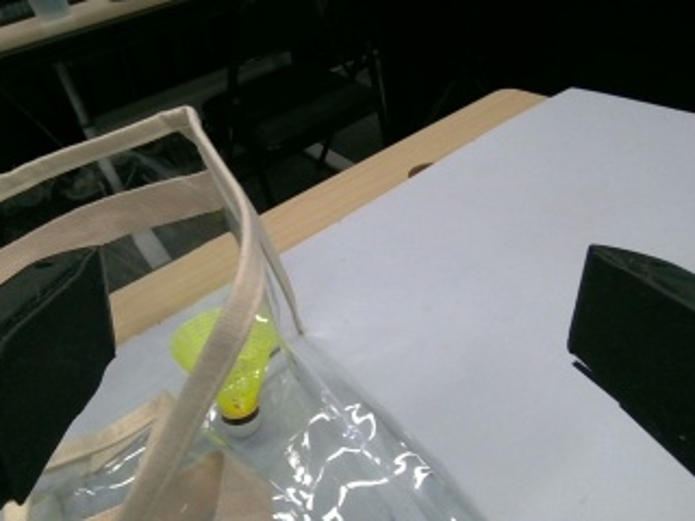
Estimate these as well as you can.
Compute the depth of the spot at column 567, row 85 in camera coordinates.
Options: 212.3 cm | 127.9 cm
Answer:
127.9 cm
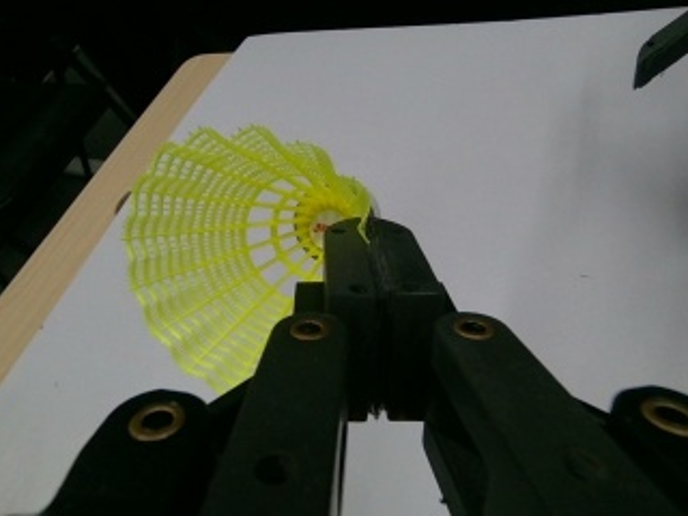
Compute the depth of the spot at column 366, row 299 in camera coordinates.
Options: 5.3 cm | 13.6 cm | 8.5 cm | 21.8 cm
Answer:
8.5 cm
